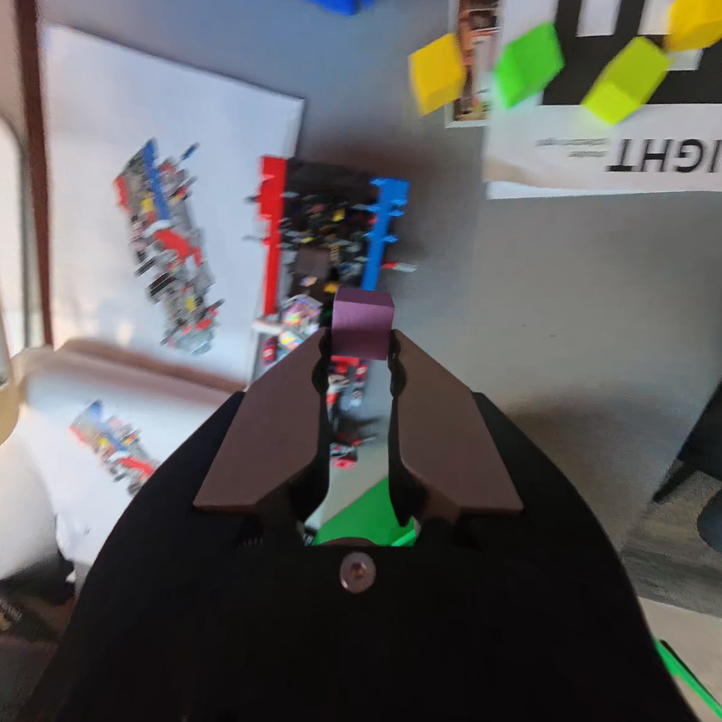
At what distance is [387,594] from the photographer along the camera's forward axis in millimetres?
47

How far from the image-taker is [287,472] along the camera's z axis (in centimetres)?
7.0

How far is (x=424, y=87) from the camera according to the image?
0.194 m

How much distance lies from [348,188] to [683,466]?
123.1 centimetres

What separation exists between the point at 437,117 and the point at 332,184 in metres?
0.100

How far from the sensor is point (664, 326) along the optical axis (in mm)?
242

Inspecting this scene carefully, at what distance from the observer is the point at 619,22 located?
0.195m

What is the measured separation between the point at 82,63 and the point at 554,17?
33.6cm

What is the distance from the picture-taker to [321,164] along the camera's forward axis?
0.192 meters

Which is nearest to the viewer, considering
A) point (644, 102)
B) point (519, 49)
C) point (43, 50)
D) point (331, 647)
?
point (331, 647)

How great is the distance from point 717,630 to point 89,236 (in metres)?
2.135

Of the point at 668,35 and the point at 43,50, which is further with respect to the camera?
the point at 43,50

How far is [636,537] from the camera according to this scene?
107.4cm

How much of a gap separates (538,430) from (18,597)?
0.672 meters

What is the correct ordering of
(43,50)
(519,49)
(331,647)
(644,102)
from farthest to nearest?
1. (43,50)
2. (644,102)
3. (519,49)
4. (331,647)

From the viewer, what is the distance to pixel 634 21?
194 millimetres

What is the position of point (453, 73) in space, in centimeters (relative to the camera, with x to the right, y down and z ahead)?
(5.8, -18.1, 19.0)

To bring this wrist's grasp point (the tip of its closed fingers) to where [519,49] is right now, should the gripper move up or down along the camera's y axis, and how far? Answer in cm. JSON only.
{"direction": "up", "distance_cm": 17.4}

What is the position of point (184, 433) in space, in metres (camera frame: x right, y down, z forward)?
(-0.156, 0.064, 0.268)

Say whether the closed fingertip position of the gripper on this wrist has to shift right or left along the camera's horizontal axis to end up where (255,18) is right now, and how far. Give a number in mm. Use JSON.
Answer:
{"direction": "left", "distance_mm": 74}

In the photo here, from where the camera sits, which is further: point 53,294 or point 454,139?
point 53,294

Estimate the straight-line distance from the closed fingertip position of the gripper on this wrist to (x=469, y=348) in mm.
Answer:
145

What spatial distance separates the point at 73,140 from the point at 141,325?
0.150 m

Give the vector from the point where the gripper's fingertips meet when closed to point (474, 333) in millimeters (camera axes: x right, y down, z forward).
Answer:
(97, -8, 106)

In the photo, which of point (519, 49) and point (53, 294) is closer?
point (519, 49)

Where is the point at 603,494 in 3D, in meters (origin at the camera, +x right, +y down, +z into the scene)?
(0.228, 0.126, 0.285)

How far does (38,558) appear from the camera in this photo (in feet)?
1.245
